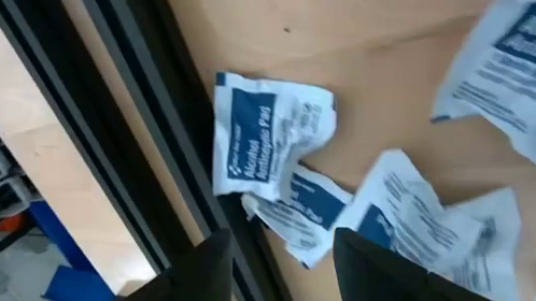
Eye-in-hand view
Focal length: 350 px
lateral/vertical alignment correction for the small white packet @ <276, 117>
[millimetres] Format: JSON Count left and down as positive.

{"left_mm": 0, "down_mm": -33}

How far is the small white packet @ <276, 117> from me, looking through this camera? [millimetres] Format: JSON

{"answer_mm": 129}

